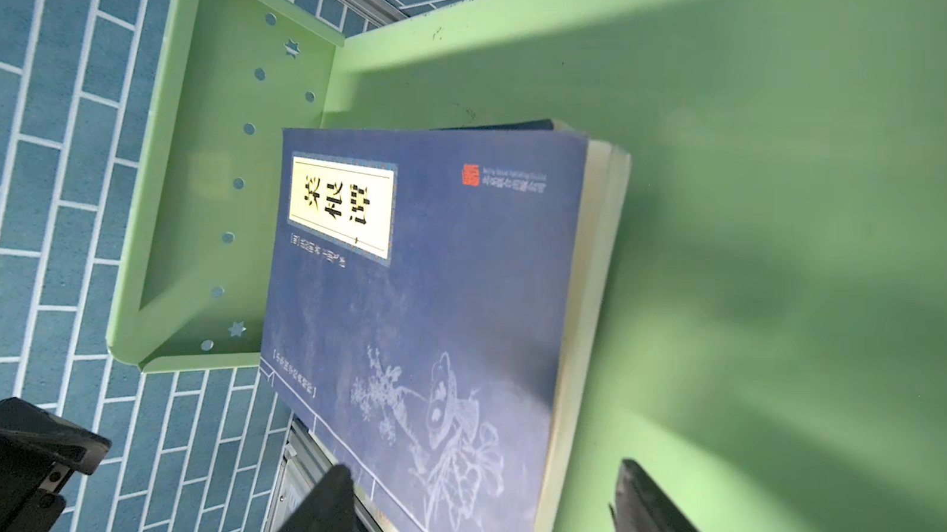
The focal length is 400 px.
[INFO] the book seen at (440,257) in-plane fingertip correction: left 1.0cm and up 2.8cm
[INFO] TCP to the book seen at (440,257) along tool axis: 5.4cm
